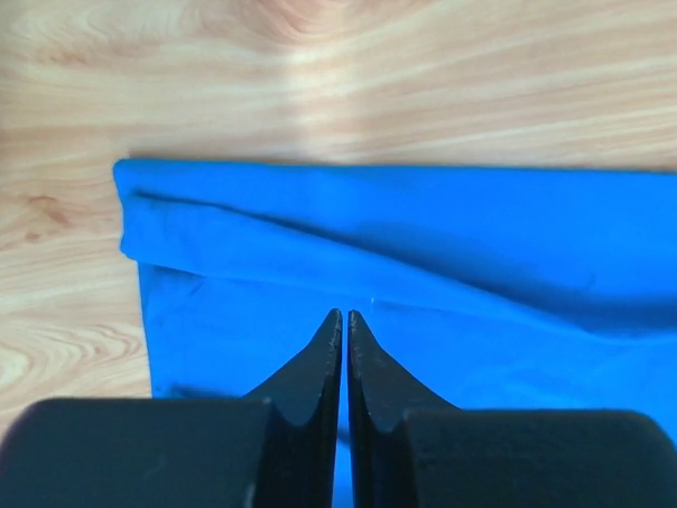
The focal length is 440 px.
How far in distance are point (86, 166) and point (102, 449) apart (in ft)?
0.782

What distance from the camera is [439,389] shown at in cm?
25.0

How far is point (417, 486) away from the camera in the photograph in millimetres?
30

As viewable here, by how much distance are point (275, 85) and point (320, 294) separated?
10.8cm

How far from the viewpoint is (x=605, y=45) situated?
0.647 feet

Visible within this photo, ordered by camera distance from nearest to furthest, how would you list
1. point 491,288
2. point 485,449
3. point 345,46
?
point 485,449, point 345,46, point 491,288

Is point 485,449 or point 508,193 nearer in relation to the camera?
point 485,449

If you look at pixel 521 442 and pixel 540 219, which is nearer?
pixel 521 442

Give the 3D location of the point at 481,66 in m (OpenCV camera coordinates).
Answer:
(0.067, -0.087, 0.204)

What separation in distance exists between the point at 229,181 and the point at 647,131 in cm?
20.5

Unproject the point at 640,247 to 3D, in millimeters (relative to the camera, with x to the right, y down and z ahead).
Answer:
(154, -3, 217)

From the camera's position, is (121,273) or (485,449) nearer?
(485,449)

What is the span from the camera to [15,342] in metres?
0.263

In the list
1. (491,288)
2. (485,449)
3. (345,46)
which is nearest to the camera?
(485,449)

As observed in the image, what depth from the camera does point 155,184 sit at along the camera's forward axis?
22.5 centimetres

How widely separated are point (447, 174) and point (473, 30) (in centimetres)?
6.5

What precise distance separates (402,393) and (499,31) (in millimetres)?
185

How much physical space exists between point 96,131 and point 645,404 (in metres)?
0.335

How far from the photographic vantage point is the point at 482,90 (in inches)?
8.13

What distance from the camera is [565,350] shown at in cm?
23.7

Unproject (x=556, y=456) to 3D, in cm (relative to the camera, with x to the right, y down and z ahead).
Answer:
(1.5, 1.4, 3.0)

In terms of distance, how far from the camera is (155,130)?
223 mm

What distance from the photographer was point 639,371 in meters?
0.237
